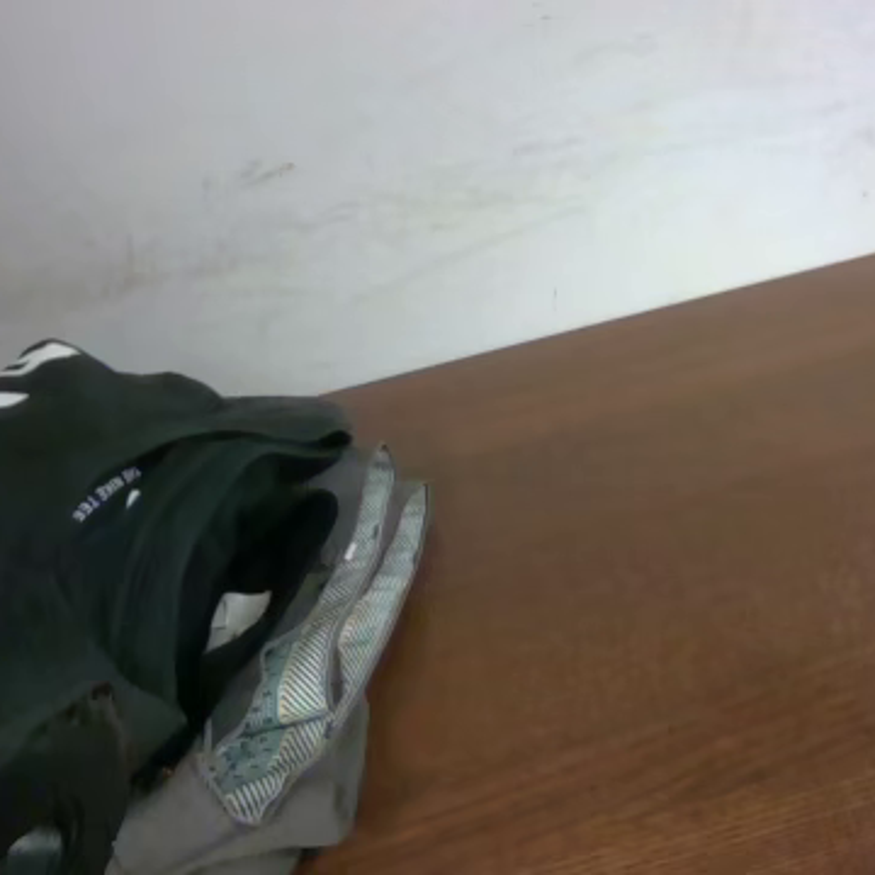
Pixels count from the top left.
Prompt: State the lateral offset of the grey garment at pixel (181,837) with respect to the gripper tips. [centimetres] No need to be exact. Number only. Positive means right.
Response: -10

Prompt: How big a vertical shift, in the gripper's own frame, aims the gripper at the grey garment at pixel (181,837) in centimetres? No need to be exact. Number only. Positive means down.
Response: +14

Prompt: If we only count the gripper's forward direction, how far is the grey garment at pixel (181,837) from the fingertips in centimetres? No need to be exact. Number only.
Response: 8

